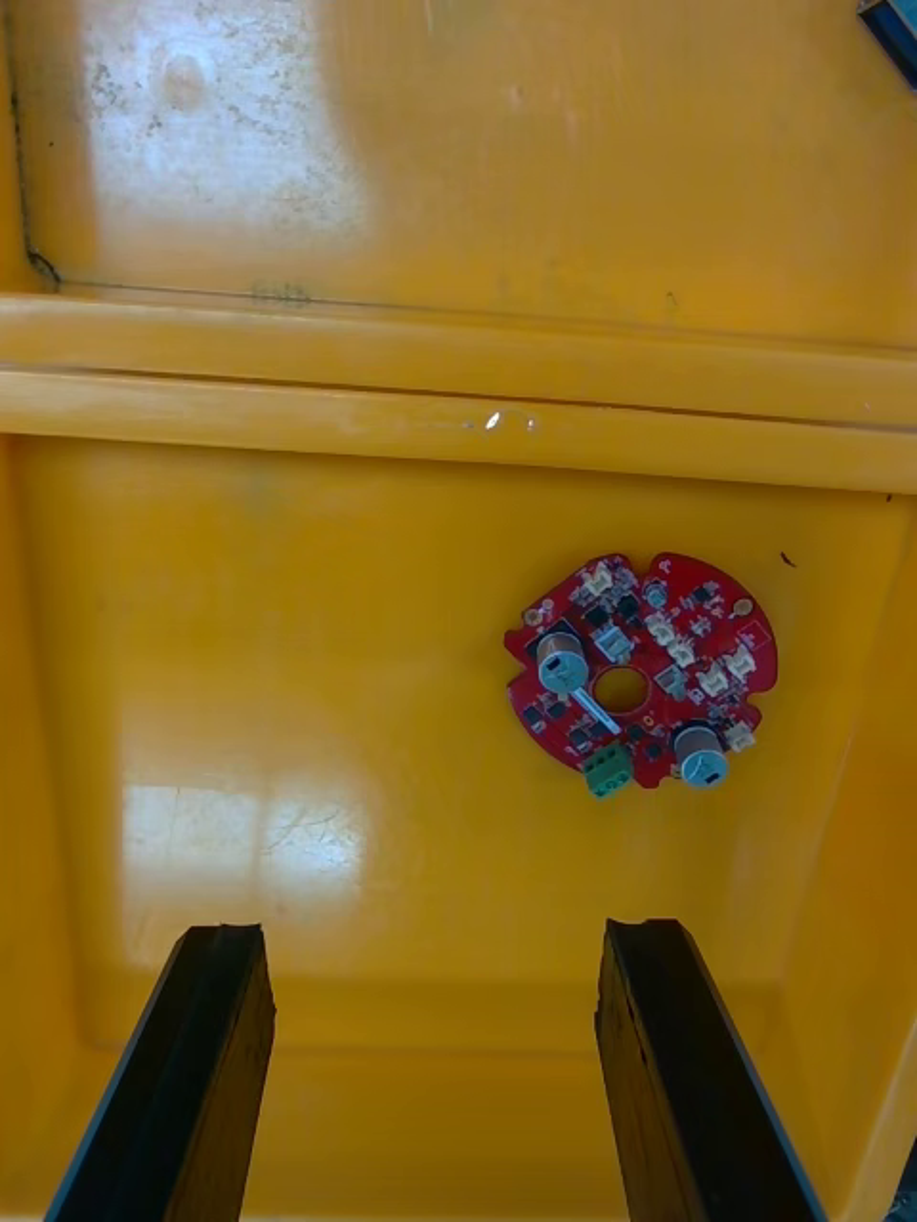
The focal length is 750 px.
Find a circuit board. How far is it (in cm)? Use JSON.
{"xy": [696, 642], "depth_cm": 25.5}
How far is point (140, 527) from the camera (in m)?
0.249
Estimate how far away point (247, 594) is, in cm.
25.8
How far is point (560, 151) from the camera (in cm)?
21.7
